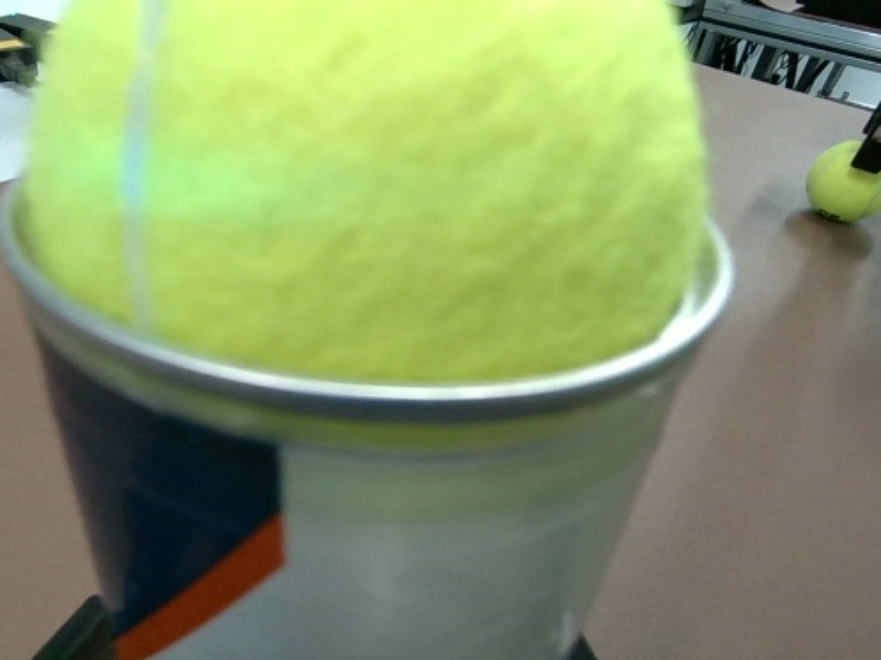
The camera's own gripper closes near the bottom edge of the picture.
Question: How far do you have to raise or lower the gripper, in its own frame, to point straight at the fuzzy yellow-green tennis ball at (404, 167)?
A: up 0.09 m
B: down 0.09 m
Answer: A: up 0.09 m

Question: Alignment to the tennis-ball can at (352, 570), two components please: lateral and vertical.
A: right 0.01 m; up 0.05 m
B: right 0.01 m; down 0.05 m
Answer: A: right 0.01 m; up 0.05 m

